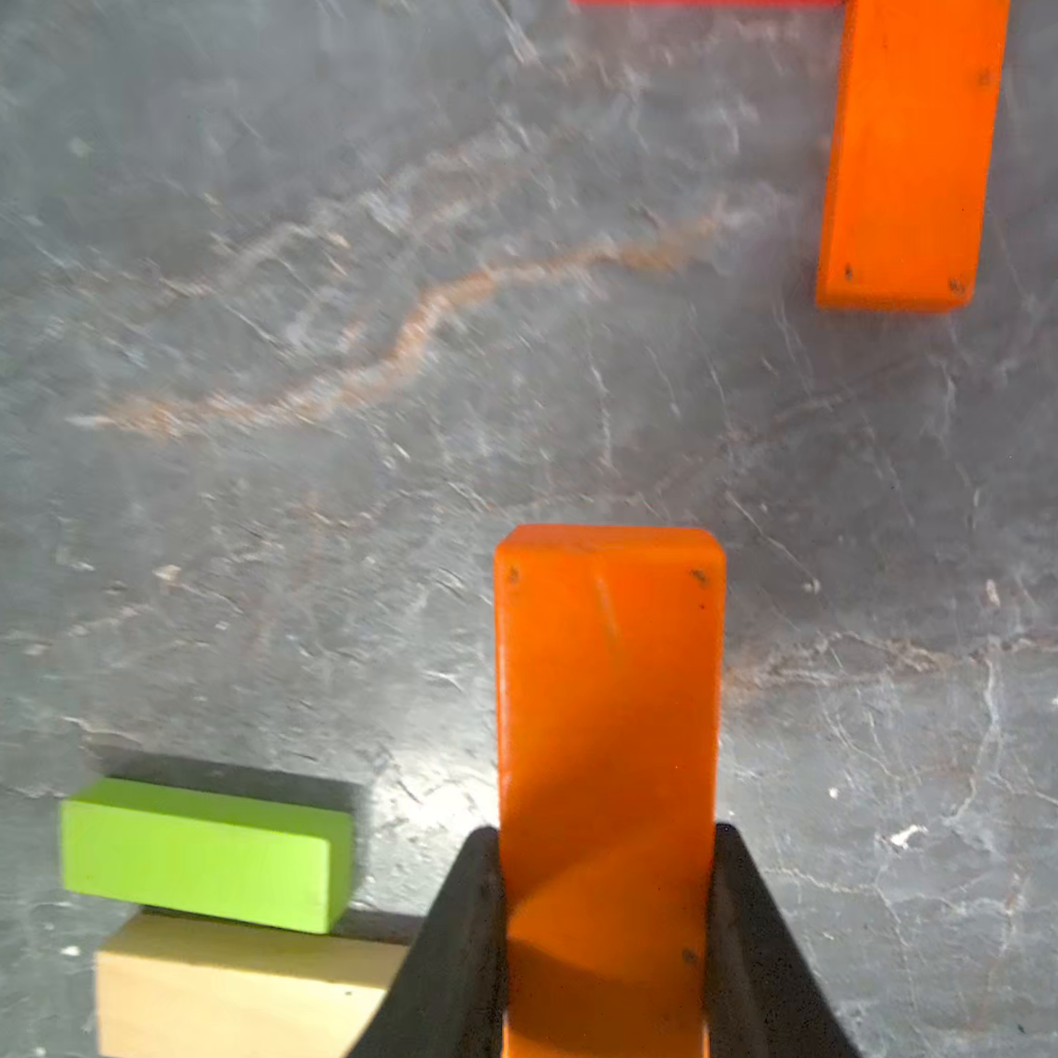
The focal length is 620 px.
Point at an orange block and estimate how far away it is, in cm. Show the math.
Location: (608, 598)
Opposite edges: (500, 810), (713, 810)
Size in pixels = 713 - 500 = 213 px
Real size ≈ 2.7 cm
Depth = focal length * real size / size in pixels = 620 * 2.7 / 213 = 7.9 cm
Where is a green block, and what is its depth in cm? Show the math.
Location: (215, 854)
Opposite edges: (60, 830), (350, 876)
Size in pixels = sqrt((350 - 60)^2 + (876 - 830)^2) = 294 px
Real size ≈ 7.9 cm
Depth = focal length * real size / size in pixels = 620 * 7.9 / 294 = 16.7 cm
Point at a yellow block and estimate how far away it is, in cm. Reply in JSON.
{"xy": [215, 996], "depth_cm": 16.5}
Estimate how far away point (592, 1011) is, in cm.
8.1
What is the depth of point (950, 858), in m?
0.16
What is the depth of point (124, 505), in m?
0.17
